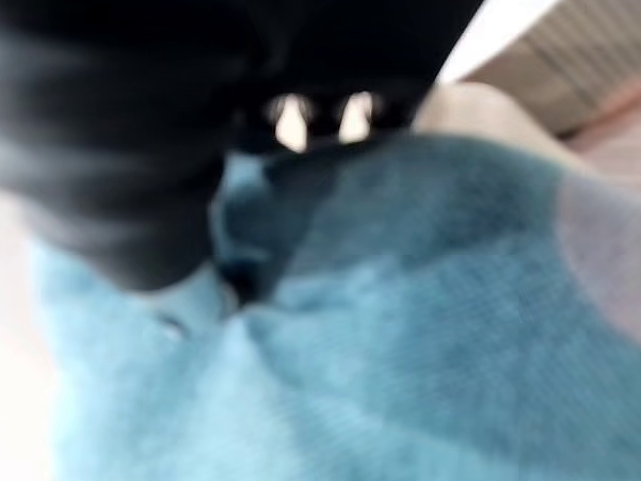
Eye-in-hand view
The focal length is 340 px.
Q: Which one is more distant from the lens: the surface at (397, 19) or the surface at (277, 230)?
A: The surface at (277, 230).
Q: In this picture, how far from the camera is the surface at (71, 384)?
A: 10.9 cm.
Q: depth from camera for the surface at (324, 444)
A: 8.8 cm.
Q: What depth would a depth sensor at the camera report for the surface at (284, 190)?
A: 10.5 cm.
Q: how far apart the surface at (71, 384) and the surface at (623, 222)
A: 16.9 cm.
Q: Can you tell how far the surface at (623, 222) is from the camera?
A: 8.6 cm.
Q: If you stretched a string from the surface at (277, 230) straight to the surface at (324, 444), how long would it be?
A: 6.1 cm.
